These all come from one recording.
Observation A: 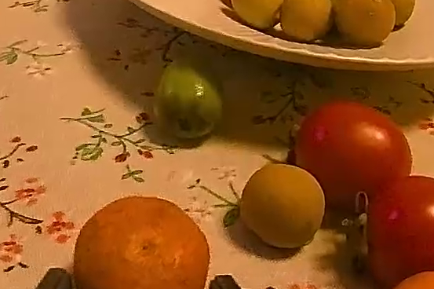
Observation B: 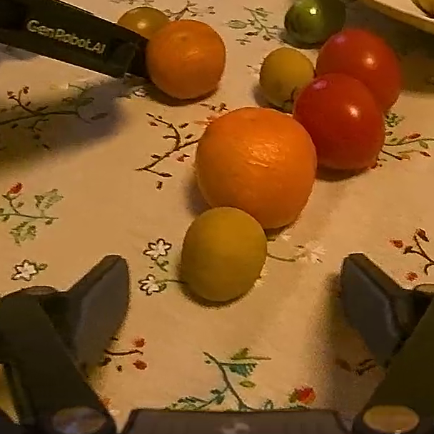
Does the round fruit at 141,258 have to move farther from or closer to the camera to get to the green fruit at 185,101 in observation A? farther
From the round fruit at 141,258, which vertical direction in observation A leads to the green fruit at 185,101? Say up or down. up
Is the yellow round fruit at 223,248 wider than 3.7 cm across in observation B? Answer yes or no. no
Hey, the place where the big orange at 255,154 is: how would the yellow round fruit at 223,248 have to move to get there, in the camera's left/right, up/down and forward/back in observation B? right 1 cm / up 3 cm / forward 2 cm
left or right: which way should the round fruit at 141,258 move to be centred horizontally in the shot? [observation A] right
